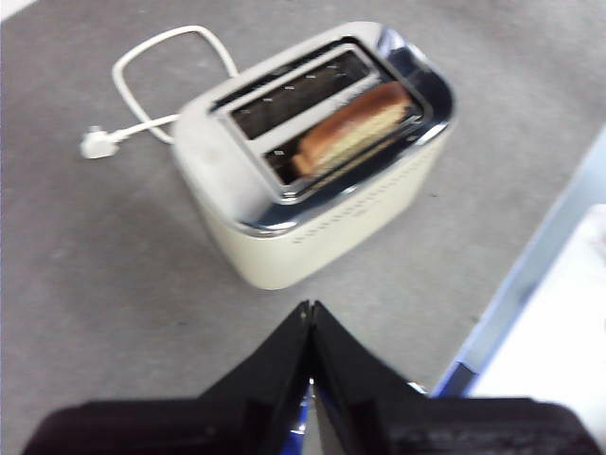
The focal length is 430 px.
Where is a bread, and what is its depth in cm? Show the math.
Location: (373, 114)
Edge pixels: (294, 167), (406, 92)
Size in the image = √((406 - 294)² + (167 - 92)²) = 135 px
Actual size ≈ 10.5 cm
Depth = focal length · actual size / size in the image = 430 · 10.5 / 135 = 33.4 cm
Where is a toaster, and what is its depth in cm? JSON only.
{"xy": [304, 152], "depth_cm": 33.6}
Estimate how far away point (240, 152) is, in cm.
35.2
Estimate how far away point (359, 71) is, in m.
0.414
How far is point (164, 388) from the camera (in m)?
0.446
